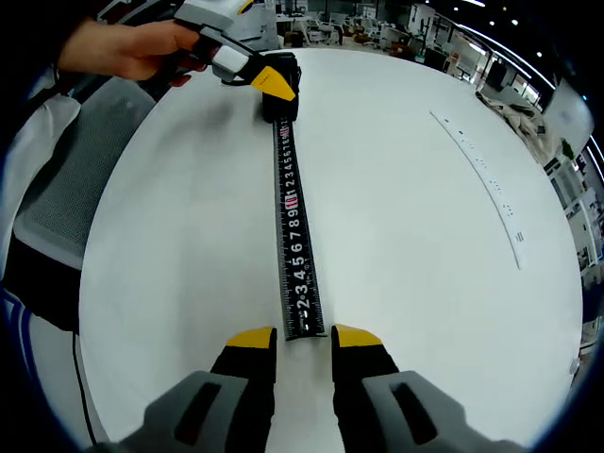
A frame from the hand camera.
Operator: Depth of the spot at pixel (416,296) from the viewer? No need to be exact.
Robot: 138mm
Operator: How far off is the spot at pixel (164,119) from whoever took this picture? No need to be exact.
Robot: 260mm
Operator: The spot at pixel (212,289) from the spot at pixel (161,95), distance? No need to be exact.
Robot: 554mm
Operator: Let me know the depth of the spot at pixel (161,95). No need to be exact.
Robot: 334mm
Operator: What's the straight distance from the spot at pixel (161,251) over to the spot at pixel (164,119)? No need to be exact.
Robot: 285mm
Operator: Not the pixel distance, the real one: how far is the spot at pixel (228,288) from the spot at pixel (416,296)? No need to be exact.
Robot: 149mm
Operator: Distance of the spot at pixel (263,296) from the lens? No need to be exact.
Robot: 139mm
